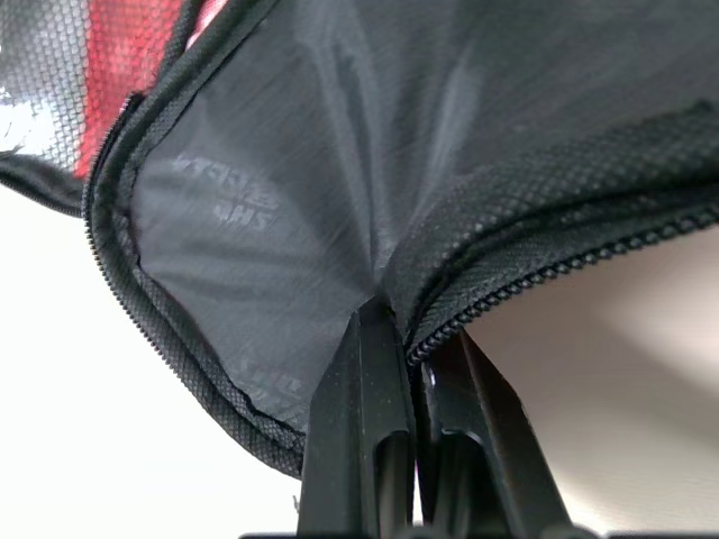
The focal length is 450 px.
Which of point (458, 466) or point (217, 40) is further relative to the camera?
point (217, 40)

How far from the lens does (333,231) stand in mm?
108

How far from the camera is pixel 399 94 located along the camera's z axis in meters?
0.10

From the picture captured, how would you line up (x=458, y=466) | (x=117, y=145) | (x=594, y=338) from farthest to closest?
(x=117, y=145)
(x=594, y=338)
(x=458, y=466)

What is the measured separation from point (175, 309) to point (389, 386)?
80mm

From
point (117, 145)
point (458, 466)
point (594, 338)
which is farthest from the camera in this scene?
point (117, 145)

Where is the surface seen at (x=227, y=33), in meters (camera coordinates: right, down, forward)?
(-0.034, -0.064, 0.119)

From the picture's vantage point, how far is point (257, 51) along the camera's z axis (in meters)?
0.12

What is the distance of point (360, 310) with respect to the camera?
0.08m

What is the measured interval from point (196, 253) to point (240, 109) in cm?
4.0

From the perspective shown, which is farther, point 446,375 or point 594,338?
point 594,338

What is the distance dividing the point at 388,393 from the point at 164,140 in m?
0.10

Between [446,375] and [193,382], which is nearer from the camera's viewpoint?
[446,375]

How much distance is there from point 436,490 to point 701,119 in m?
0.07

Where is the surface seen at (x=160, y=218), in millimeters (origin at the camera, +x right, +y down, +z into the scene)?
(-55, -14, 126)

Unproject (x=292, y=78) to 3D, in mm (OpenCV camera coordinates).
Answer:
(-15, -49, 112)

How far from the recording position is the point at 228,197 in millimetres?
116

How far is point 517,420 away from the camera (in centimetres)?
6.3

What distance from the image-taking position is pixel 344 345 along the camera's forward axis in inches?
2.93

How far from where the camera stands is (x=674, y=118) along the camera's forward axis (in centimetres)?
7.1

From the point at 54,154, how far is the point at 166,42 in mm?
74

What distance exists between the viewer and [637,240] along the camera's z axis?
0.06 metres

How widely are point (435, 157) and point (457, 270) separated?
0.117 feet
